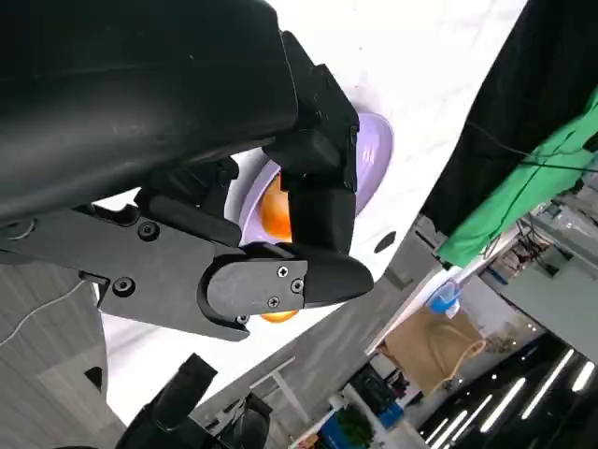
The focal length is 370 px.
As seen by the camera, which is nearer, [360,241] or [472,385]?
[360,241]

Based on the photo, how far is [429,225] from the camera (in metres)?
0.932

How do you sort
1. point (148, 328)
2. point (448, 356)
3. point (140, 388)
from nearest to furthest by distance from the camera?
point (148, 328) < point (140, 388) < point (448, 356)

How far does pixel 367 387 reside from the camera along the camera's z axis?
176.38 inches

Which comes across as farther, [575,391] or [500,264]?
[500,264]

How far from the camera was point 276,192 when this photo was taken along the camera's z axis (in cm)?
32.4

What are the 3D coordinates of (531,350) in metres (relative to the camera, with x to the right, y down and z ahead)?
(2.694, 1.480, 4.319)

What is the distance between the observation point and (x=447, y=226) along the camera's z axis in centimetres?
88.8

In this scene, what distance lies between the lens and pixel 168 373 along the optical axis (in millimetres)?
477

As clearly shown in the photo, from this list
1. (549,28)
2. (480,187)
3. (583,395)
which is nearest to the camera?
(549,28)

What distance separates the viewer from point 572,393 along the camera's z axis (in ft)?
12.271

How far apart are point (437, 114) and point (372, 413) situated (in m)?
4.593

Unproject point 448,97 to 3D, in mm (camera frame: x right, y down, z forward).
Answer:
(179, -160, 456)

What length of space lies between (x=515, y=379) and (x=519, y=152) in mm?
4572

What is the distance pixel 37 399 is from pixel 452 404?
4.449m

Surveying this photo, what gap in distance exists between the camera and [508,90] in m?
0.639

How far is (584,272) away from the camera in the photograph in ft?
3.978

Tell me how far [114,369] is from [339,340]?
3344mm

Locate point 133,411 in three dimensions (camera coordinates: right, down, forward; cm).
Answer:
(-22.8, 24.8, 48.6)

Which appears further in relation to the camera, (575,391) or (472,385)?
(472,385)

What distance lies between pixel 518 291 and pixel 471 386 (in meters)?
4.073

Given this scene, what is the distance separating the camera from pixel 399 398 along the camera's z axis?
453.5cm

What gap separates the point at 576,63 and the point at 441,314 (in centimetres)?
93.5
